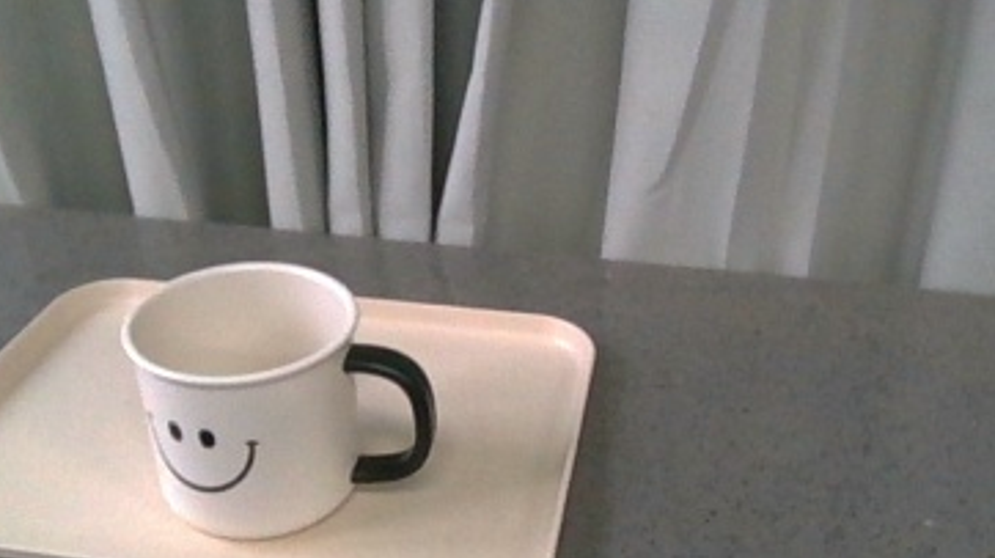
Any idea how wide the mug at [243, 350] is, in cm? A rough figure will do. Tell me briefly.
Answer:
Width-wise, the mug at [243, 350] comes in at 11 cm.
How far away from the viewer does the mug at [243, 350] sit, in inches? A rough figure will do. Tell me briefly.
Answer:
The estimated depth of the mug at [243, 350] from the camera is 20 in.
